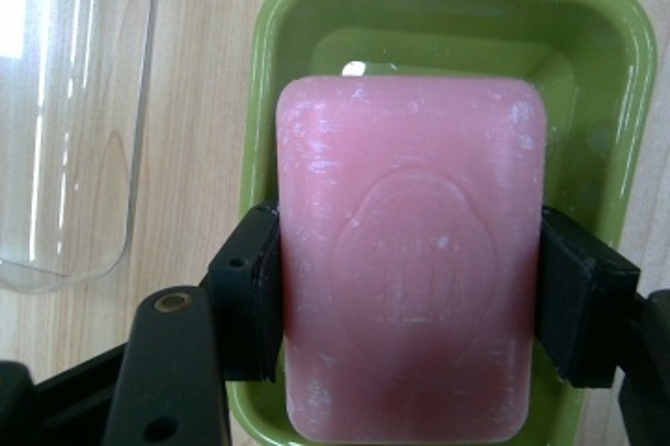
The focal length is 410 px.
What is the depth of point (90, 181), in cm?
15.2
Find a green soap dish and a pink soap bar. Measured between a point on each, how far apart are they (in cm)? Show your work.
Green soap dish: pixel (451, 47), depth ≈ 11.9 cm
Pink soap bar: pixel (412, 251), depth ≈ 6.8 cm
Difference across the image ≈ 6.0 cm
Depth difference = 11.9 - 6.8 = 5.1 cm
Total distance = √(difference across the image² + depth difference²) = √(6.0² + 5.1²) = 7.9 cm
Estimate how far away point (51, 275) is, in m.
0.160
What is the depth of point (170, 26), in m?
0.139
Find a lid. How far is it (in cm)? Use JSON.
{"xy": [51, 140], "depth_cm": 15.3}
